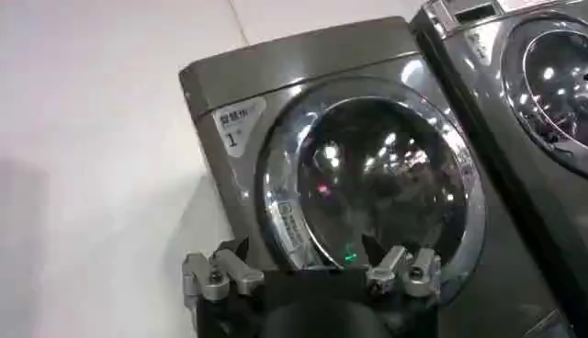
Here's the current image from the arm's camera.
Input: So how far away from us is pixel (555,114) in this picture?
1: 347.9 centimeters 2: 89.9 centimeters 3: 176.8 centimeters
Output: 2
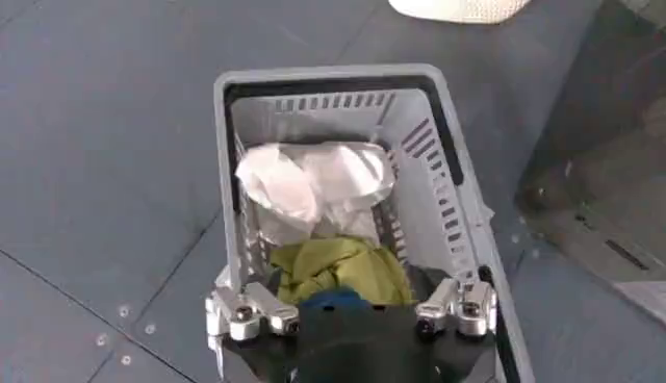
Input: So how far away from us is pixel (223,259) in this picture?
1: 115.8 centimeters 2: 40.1 centimeters 3: 68.1 centimeters
Output: 3
